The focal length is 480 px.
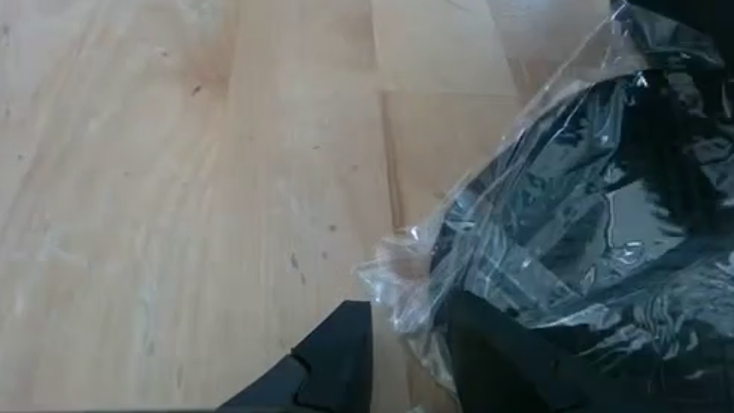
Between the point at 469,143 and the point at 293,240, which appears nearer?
the point at 293,240

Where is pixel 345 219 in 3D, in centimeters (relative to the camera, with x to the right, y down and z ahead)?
(-0.5, 0.3, 10.7)

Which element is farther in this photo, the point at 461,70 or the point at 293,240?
the point at 461,70

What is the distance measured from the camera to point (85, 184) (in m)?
0.10

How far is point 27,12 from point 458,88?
12.1cm

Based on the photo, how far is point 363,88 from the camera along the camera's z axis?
12.9 cm

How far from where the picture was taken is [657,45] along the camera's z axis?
119mm

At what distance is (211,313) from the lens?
0.302ft

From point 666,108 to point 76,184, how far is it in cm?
13.7

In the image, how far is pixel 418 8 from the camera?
15.3 cm

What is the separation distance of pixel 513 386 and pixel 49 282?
0.09 meters

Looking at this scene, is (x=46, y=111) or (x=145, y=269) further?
(x=46, y=111)

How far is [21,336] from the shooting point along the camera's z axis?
86mm

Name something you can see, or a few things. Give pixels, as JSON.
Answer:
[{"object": "clear bag", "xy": [627, 249]}]

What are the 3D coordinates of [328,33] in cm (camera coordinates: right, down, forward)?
(-1.1, -5.0, 14.1)

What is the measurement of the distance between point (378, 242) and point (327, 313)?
0.02 metres

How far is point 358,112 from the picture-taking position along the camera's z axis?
0.12 meters

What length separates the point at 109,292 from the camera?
0.09 metres
